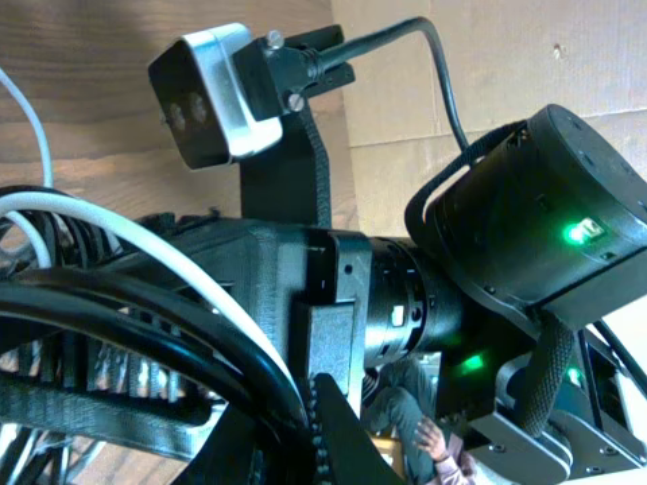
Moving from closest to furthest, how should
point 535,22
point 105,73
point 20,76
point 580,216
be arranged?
point 580,216 < point 20,76 < point 105,73 < point 535,22

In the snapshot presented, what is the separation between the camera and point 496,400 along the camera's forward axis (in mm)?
177

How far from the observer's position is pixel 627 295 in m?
0.162

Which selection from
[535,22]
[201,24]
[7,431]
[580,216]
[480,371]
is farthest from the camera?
[535,22]

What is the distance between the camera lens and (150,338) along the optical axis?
0.075 meters

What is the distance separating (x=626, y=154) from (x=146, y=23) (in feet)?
2.487

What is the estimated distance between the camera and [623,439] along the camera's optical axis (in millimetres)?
195

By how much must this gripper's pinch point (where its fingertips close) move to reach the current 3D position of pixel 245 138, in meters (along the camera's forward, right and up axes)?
(0.054, -0.019, 0.070)

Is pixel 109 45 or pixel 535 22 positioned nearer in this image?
pixel 109 45

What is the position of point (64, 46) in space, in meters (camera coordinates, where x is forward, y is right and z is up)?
(0.288, -0.179, 0.136)

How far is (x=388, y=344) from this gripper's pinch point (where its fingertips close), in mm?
78

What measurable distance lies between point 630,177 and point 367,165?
2.441 ft

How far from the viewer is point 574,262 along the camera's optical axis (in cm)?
15.3

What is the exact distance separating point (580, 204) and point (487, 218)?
0.093 ft

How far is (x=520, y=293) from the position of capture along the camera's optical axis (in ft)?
0.547

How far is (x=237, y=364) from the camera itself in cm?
7.8

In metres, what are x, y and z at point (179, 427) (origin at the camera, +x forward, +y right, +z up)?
(0.106, -0.036, -0.046)

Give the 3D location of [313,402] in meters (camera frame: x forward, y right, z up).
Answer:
(0.081, -0.002, -0.030)

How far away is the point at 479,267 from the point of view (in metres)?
0.165

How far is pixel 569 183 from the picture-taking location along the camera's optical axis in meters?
0.139

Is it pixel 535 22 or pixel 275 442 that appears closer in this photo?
pixel 275 442

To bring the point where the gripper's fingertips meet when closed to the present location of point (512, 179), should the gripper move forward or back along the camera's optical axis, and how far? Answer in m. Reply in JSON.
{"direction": "forward", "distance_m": 0.055}

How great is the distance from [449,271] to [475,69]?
2.340 ft

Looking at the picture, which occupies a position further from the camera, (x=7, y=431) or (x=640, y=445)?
(x=640, y=445)

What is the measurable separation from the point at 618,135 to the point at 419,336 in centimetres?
75.4

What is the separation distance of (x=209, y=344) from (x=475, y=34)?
82.2cm

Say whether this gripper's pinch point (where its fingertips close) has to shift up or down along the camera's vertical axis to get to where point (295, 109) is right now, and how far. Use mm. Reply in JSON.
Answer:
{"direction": "up", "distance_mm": 79}
